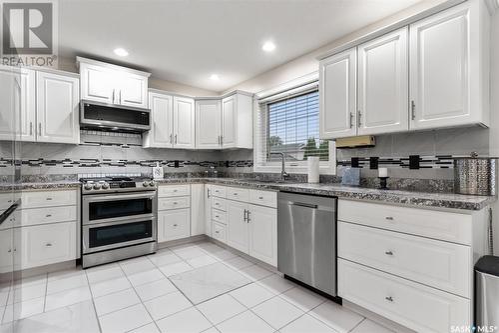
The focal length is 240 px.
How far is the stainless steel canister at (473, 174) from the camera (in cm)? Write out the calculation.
Opposite edges: (453, 176), (496, 176)
Actual size ~ 29.9 cm
Apparent size = 496 - 453 = 43 px
Distance = focal length * actual size / apparent size = 240 * 29.9 / 43 = 166.9 cm
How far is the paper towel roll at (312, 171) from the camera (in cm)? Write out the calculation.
Opposite edges: (313, 156), (313, 183)
Actual size ~ 31.8 cm
Apparent size = 183 - 156 = 27 px
Distance = focal length * actual size / apparent size = 240 * 31.8 / 27 = 282.7 cm
